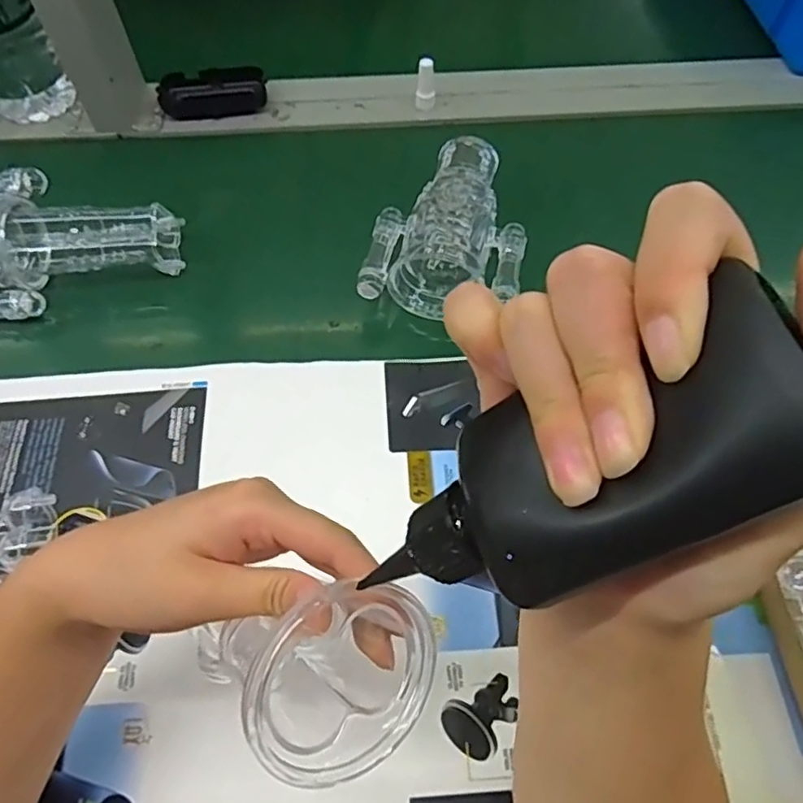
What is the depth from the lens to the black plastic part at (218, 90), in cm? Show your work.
Opposite edges: (157, 98), (265, 87)
Real size across the view ≈ 11.7 cm
Size in pixels = √((265 - 157)² + (98 - 87)²) = 109 px
Focal length ≈ 620 px
Depth = focal length × real size / size in pixels = 620 × 11.7 / 109 = 66.6 cm
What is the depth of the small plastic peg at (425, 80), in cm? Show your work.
Opposite edges: (427, 57), (424, 111)
Real size across the view ≈ 5.7 cm
Size in pixels = √((427 - 424)² + (111 - 57)²) = 54 px
Depth = focal length × real size / size in pixels = 620 × 5.7 / 54 = 65.4 cm
